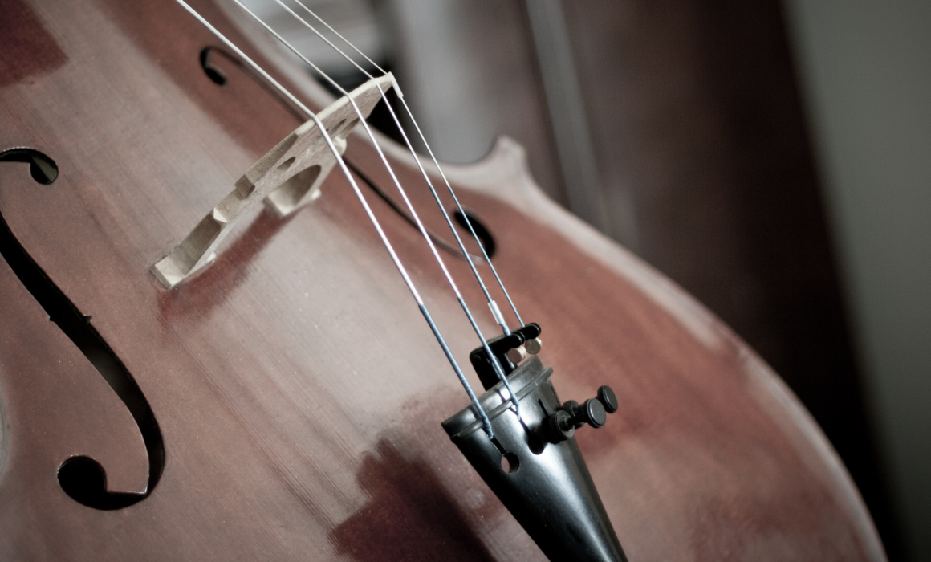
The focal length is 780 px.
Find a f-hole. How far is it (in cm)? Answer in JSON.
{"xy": [245, 69], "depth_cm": 34.9}
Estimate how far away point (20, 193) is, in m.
0.26
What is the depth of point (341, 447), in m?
0.25
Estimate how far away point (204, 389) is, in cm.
24.4
